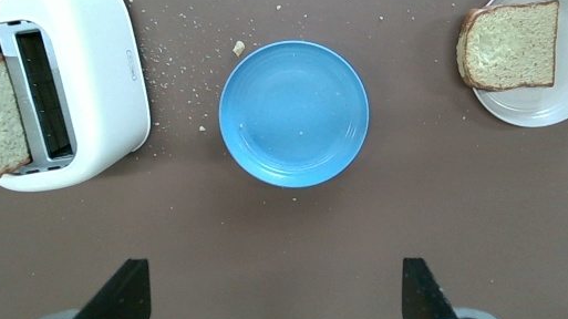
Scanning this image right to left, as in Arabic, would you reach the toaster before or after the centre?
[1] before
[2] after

2

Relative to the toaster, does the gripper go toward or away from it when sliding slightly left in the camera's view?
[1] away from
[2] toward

2

